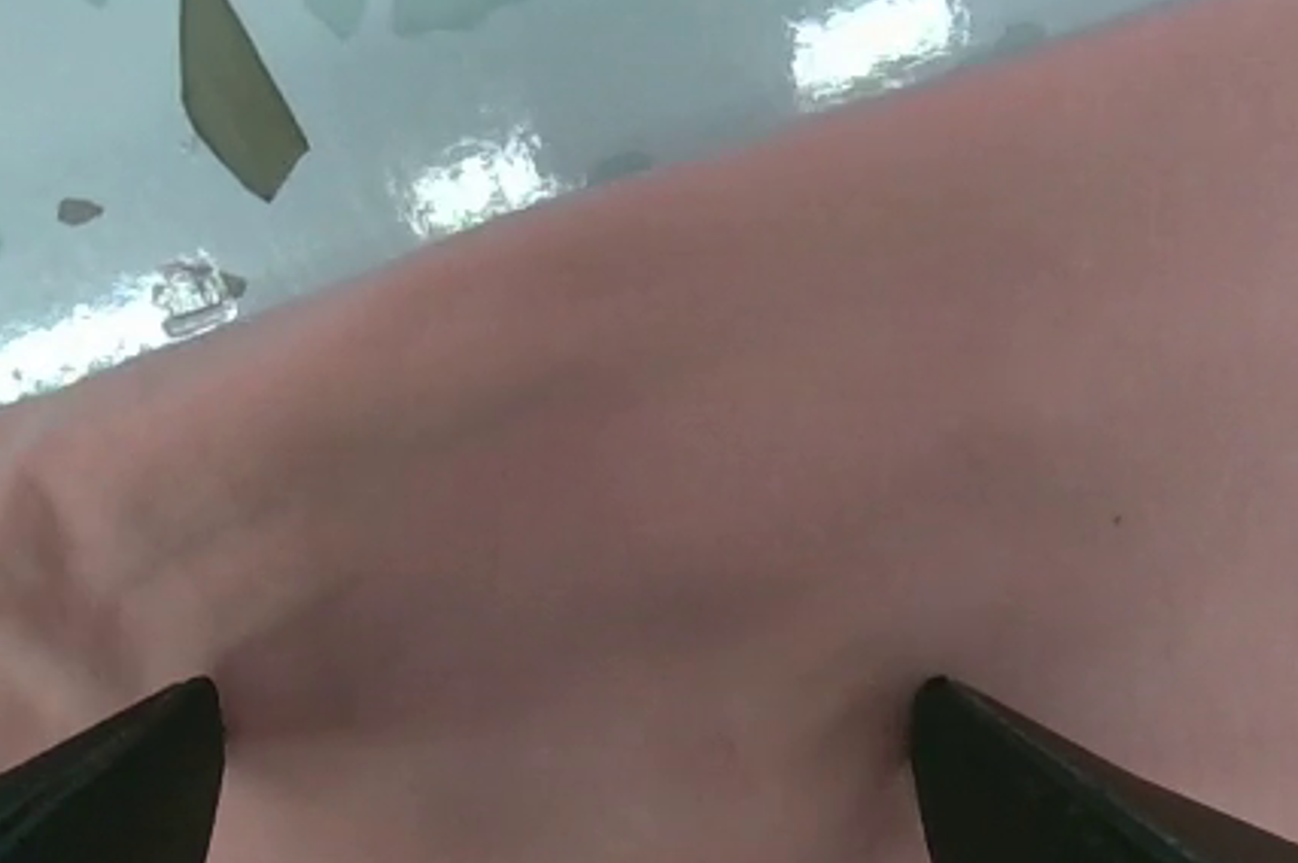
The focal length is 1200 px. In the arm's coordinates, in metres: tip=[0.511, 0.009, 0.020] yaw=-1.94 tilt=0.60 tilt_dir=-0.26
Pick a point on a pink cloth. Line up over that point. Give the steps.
Pink cloth: at (1080, 381)
Where the gripper would land: (566, 700)
Offset right in the image: about 0.059 m
Offset up in the image: about 0.041 m
Image right, in the arm's axes = (cos(yaw), sin(yaw)) = (cos(-1.94), sin(-1.94)) = (-0.361, -0.933)
Image up, in the arm's axes = (-sin(yaw), cos(yaw)) = (0.933, -0.361)
Move = offset right * image right + offset up * image up = 0.059 * (-0.361, -0.933) + 0.041 * (0.933, -0.361) = (0.017, -0.070) m
Target = tip + move = (0.511, 0.009) + (0.017, -0.070) = (0.528, -0.061) m
Length of the move = sqrt(0.017^2 + (-0.070)^2) = 0.072 m
Lined up to begin with (within 0.02 m)? 0.072 >= 0.02, so no
